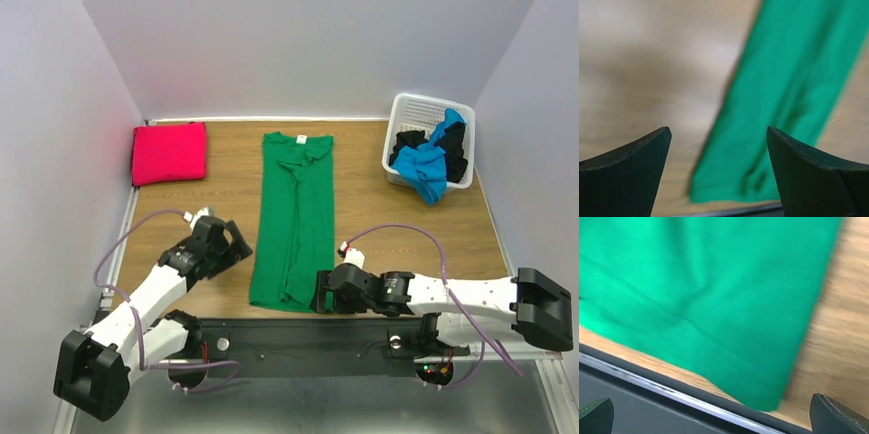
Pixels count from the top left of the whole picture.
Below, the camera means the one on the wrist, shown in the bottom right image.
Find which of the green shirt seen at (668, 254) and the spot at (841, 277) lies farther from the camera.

I think the green shirt seen at (668, 254).

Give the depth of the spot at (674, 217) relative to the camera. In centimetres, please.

16.1cm from the camera.

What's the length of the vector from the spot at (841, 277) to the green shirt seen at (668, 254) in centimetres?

Looks like 8.0cm.

